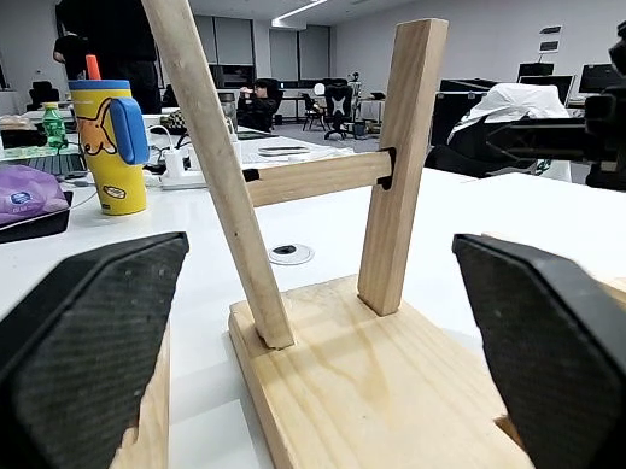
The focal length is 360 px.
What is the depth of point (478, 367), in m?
0.223
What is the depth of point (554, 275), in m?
0.065
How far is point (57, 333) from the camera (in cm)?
5.4
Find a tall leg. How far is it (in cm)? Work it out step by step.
Pixel: (419, 48)
Edge pixels: (373, 309), (424, 20)
Size in the image = √((424 − 373)² + (309 − 20)²) = 293 px
True size ≈ 20.4 cm
Distance from the camera = focal length × true size / size in the image = 360 × 20.4 / 293 = 25.1 cm
